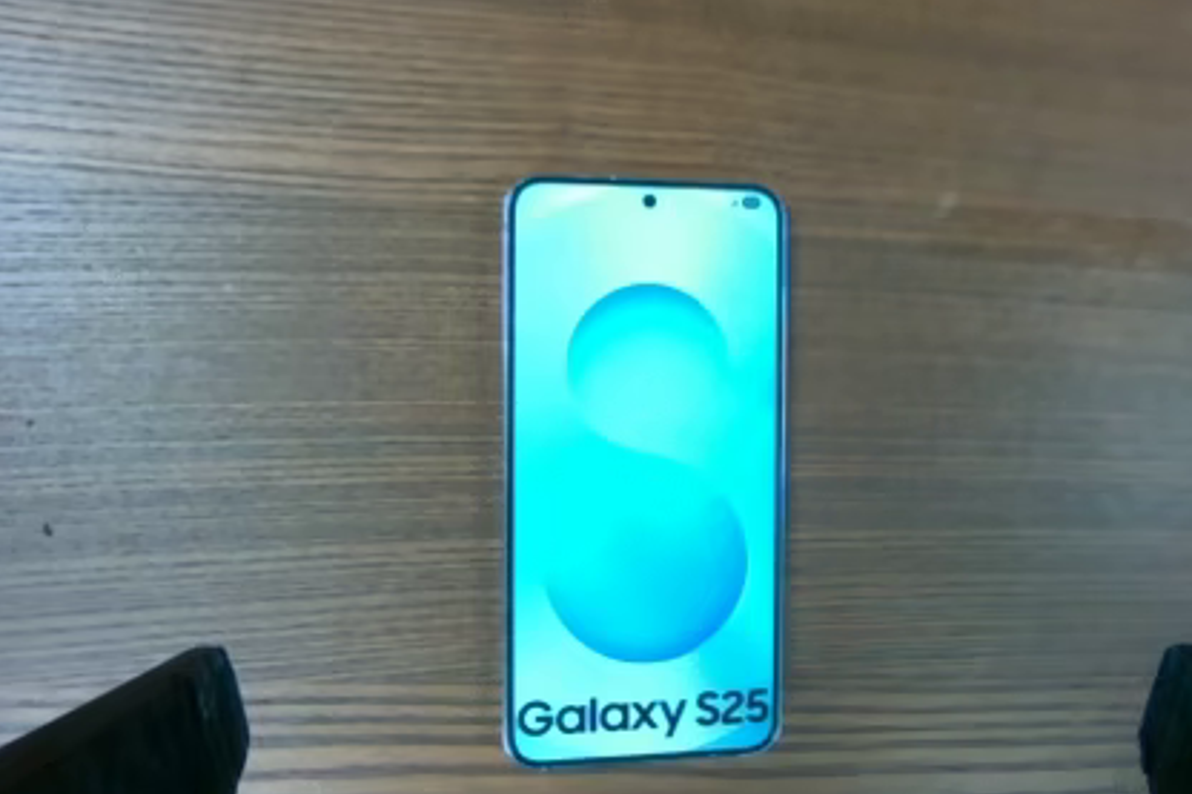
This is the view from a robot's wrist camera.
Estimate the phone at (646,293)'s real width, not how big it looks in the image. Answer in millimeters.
69 millimeters
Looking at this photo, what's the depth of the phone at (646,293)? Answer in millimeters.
230 millimeters
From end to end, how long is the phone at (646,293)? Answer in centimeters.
14.4 centimeters
